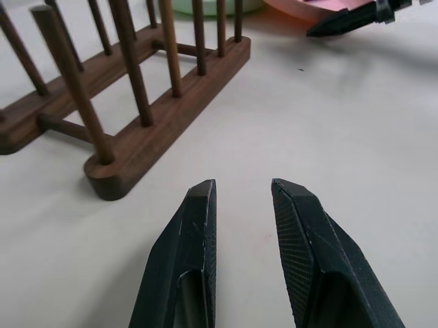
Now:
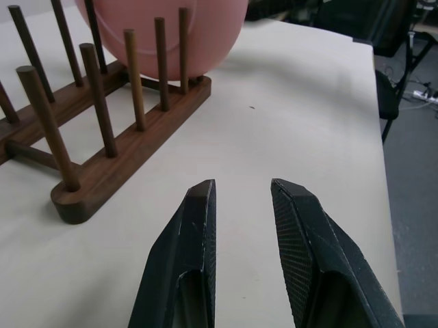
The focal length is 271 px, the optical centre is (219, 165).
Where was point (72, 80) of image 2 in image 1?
[102, 49]
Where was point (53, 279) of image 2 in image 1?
[91, 260]
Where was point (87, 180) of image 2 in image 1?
[122, 152]
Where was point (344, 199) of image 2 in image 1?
[422, 170]
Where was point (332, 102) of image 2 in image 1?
[394, 58]
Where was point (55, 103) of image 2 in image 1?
[84, 72]
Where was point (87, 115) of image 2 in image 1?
[119, 86]
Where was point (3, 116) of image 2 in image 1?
[33, 89]
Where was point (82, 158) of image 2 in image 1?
[115, 128]
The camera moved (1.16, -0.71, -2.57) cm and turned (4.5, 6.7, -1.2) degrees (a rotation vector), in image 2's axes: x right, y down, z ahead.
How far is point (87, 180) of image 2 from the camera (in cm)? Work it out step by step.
In image 1: (122, 152)
Lens distortion: small
With the camera's turn undone = (122, 152) rotated by (-4.5, -6.7, 1.2) degrees = (85, 171)
Parallax in y = 171 - 180 = -9 px, too small to triangulate
Depth by eye: about 17.4 cm
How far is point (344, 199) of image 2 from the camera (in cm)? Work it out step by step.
In image 1: (422, 170)
Lens distortion: small
With the camera's turn undone = (422, 170) rotated by (-4.5, -6.7, 1.2) degrees = (377, 194)
Parallax in x = 377 - 344 = 33 px
Pixels from centre = 377 - 219 = 158 px
Depth = (focal length * move right - pixels from centre * move ahead) / parallax = (271 * 1.16 - 158 * (-2.57)) / 33 = (314.36 - (-406.06)) / 33 = 720.42 / 33 = 21.8 cm
